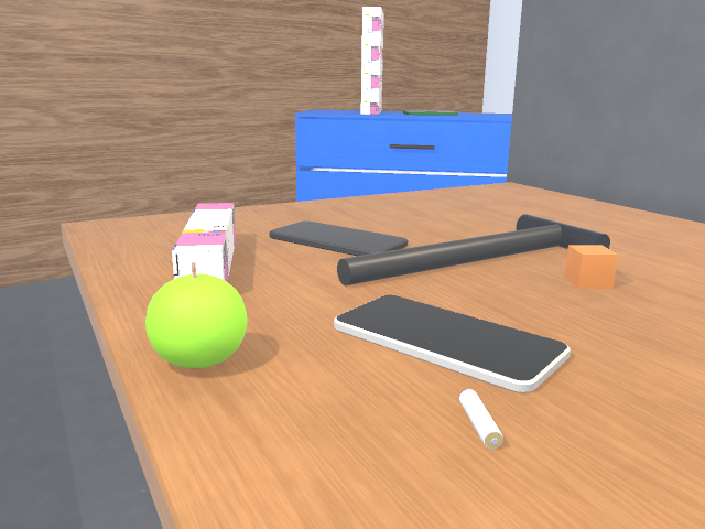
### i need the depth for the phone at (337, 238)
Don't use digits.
six hundred seventy-two millimetres

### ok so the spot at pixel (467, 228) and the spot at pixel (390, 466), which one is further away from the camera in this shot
the spot at pixel (467, 228)

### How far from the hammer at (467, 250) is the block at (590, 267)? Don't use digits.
one hundred sixteen millimetres

